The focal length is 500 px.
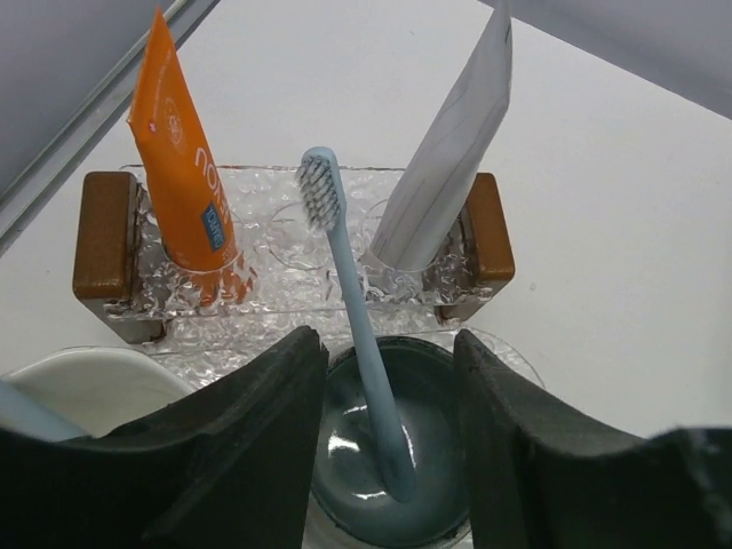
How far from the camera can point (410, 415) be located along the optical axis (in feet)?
0.669

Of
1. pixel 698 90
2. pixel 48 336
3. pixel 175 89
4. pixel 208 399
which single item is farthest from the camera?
pixel 698 90

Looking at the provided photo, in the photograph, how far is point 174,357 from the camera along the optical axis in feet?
0.881

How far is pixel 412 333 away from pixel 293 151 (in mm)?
145

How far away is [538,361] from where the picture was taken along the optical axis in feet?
0.979

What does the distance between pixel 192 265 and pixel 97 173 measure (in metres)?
0.057

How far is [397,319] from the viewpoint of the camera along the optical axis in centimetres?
29.3

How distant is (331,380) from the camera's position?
19.3 cm

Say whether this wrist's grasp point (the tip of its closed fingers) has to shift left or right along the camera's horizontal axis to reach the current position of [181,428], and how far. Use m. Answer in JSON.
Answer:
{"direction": "left", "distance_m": 0.034}

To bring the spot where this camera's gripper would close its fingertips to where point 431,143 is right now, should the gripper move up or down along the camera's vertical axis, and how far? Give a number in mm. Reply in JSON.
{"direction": "up", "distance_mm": 66}

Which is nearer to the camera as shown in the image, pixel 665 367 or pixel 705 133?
pixel 665 367

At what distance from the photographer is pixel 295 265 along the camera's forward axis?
0.770ft

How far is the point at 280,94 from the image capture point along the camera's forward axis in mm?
351

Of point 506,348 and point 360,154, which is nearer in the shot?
point 506,348

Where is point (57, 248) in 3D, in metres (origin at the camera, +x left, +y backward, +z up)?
(0.173, -0.290, 0.014)

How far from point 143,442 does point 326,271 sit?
0.173m

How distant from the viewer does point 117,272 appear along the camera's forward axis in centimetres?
20.7

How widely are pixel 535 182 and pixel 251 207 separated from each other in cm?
21.3

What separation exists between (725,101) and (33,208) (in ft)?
1.822

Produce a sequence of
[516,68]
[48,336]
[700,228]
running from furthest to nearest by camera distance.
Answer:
[516,68] > [700,228] > [48,336]

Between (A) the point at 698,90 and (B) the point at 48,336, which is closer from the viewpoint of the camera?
(B) the point at 48,336

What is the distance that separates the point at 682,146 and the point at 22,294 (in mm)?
472

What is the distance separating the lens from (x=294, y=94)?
1.157 feet

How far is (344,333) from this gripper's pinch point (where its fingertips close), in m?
0.085

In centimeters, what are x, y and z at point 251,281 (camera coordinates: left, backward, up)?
(5.2, -23.0, -0.3)

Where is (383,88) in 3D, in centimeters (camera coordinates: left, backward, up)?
(-1.4, -36.6, 13.7)

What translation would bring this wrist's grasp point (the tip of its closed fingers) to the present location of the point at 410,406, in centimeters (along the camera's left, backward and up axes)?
(-1.2, -5.4, -3.6)
